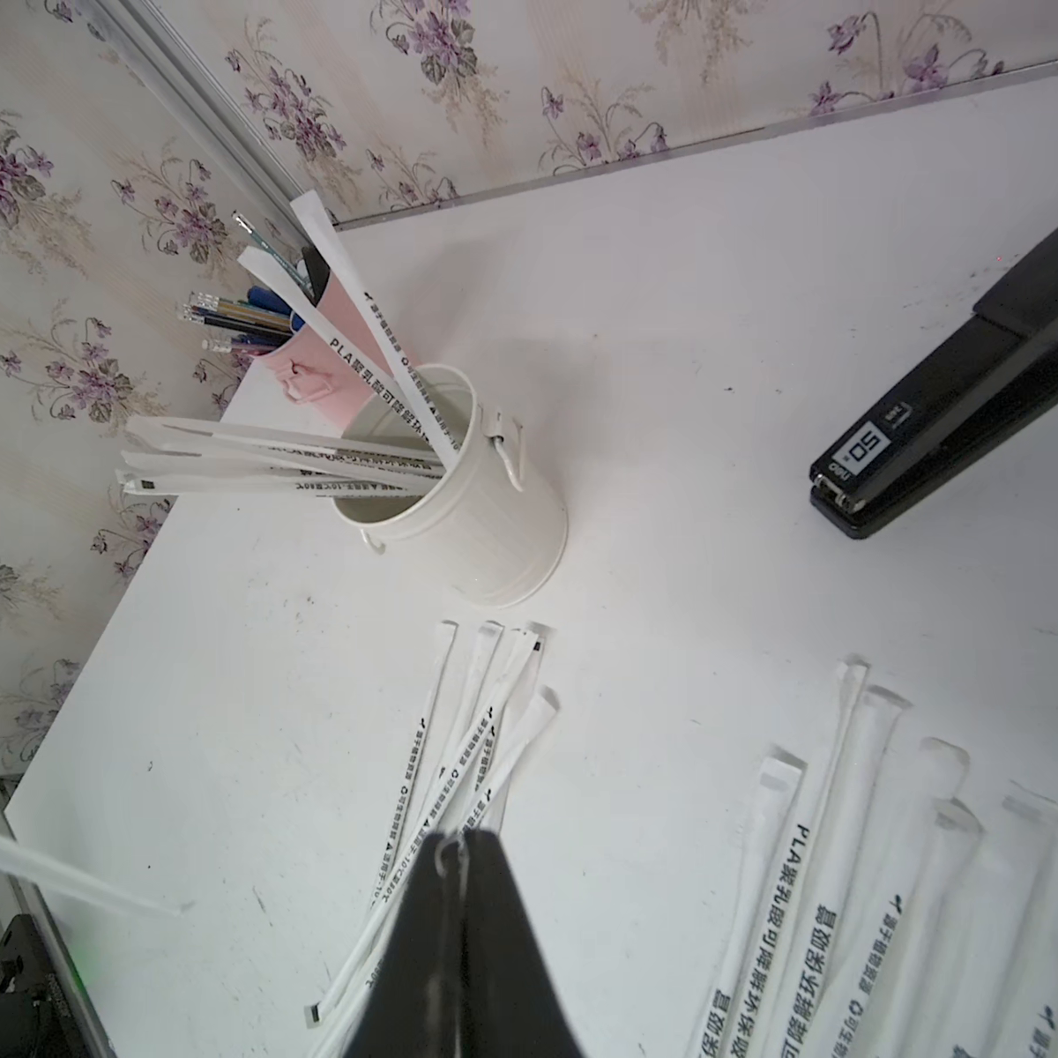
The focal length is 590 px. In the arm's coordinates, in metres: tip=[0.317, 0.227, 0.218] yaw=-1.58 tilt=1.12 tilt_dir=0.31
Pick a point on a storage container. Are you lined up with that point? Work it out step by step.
Storage container: at (475, 532)
Spot straight below the gripper: (728, 904)
Gap right in the image ≈ -0.075 m
Gap up in the image ≈ 0.153 m
Image right, in the arm's axes = (cos(yaw), sin(yaw)) = (cos(-1.58), sin(-1.58)) = (-0.009, -1.000)
Image up, in the arm's axes = (-sin(yaw), cos(yaw)) = (1.000, -0.009)
Move = gap right * image right + gap up * image up = -0.075 * (-0.009, -1.000) + 0.153 * (1.000, -0.009) = (0.154, 0.074) m
New position = tip + move = (0.317, 0.227) + (0.154, 0.074) = (0.471, 0.301) m
Length of the move = sqrt(0.154^2 + 0.074^2) = 0.171 m
Lined up (within 0.02 m)? 0.171 >= 0.02, so no
